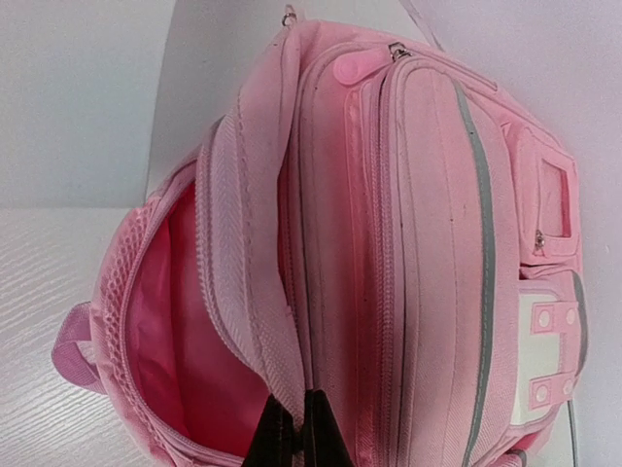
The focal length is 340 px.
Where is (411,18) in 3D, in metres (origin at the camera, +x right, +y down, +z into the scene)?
(0.138, -0.277, 0.355)

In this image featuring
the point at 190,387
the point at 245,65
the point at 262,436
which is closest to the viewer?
the point at 262,436

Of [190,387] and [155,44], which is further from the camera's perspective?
[155,44]

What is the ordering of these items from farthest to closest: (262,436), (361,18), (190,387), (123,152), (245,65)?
1. (361,18)
2. (245,65)
3. (123,152)
4. (190,387)
5. (262,436)

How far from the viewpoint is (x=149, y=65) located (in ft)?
0.684

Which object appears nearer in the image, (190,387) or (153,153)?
(190,387)

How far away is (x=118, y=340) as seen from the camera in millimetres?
122

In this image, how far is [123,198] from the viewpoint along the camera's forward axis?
0.619 ft

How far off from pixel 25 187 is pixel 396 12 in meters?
0.417

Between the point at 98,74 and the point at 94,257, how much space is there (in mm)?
132

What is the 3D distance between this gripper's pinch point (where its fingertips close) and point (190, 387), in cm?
7.0

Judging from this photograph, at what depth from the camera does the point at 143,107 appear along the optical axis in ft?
0.665

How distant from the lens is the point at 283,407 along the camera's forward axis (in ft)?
0.271

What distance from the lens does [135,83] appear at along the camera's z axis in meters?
0.203

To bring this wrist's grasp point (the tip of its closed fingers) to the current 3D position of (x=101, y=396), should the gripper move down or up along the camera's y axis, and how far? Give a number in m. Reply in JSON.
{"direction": "down", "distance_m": 0.046}

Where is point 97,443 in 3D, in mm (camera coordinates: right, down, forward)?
(-127, 129, 152)

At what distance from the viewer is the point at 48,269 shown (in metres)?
0.161

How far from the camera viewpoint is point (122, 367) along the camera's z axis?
0.119m

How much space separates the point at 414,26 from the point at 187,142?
0.321m

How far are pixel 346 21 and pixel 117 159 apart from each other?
0.852ft

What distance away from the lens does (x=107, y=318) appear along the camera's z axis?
0.124 m

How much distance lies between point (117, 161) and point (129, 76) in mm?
68

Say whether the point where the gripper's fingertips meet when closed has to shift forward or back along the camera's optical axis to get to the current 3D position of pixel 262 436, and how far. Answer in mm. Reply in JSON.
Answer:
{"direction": "back", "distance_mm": 24}

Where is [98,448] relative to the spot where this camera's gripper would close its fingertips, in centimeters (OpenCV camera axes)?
(-12.9, 8.1, 5.7)

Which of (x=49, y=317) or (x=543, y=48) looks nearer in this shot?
(x=49, y=317)

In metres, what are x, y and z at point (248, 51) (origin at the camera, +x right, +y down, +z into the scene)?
(-0.046, -0.150, 0.244)

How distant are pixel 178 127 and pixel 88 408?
191 mm
